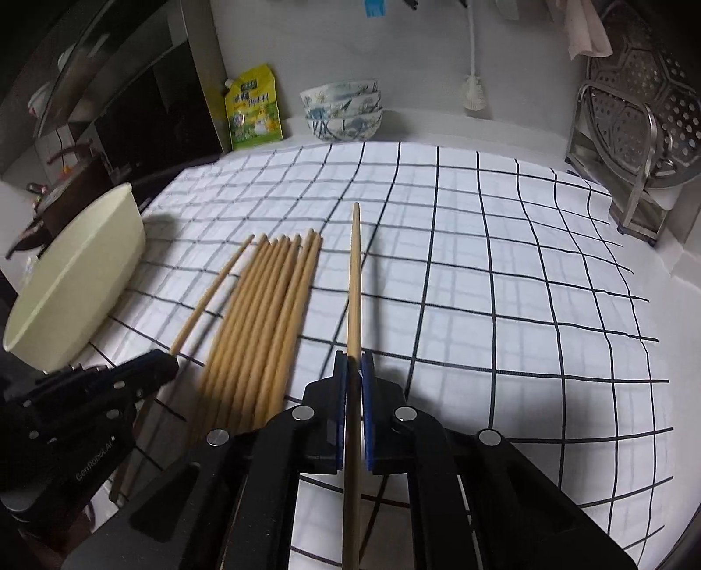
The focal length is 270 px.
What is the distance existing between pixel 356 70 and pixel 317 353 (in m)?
0.463

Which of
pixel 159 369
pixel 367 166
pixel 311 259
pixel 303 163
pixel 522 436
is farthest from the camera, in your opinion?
pixel 303 163

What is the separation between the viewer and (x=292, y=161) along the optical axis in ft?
1.069

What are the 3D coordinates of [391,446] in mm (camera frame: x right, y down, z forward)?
(11, 41, 67)

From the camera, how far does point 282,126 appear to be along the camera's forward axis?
0.448 m

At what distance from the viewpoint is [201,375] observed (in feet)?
0.487

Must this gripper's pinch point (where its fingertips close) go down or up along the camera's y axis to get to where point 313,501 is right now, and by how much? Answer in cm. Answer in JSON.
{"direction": "down", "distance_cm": 5.9}

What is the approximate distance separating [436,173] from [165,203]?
41.0 centimetres

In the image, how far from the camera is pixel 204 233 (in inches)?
10.20

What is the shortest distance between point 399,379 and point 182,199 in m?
0.405

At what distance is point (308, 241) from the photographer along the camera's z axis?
216 mm

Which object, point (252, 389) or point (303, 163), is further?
point (303, 163)

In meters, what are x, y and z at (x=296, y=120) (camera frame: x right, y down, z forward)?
(-0.108, -0.350, 0.435)

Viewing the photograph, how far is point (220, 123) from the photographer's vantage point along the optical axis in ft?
1.372

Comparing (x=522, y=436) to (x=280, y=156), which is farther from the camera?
(x=280, y=156)

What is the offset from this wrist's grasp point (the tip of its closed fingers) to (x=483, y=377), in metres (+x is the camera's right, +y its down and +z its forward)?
(0.070, 0.006, 0.000)

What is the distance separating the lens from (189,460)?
5.1 centimetres

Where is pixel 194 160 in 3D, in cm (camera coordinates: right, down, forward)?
(-36.2, -31.8, 48.1)

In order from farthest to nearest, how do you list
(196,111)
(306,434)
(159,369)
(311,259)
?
(196,111) → (311,259) → (159,369) → (306,434)

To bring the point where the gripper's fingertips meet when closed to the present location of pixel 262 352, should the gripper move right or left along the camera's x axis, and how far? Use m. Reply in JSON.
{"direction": "left", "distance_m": 0.055}

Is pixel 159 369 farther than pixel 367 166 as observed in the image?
No

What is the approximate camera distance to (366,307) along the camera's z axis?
0.170 metres

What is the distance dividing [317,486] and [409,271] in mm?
146

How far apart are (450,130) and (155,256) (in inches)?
18.82

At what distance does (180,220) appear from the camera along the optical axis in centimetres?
29.6

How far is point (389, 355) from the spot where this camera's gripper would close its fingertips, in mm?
27

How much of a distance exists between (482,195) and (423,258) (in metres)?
0.123
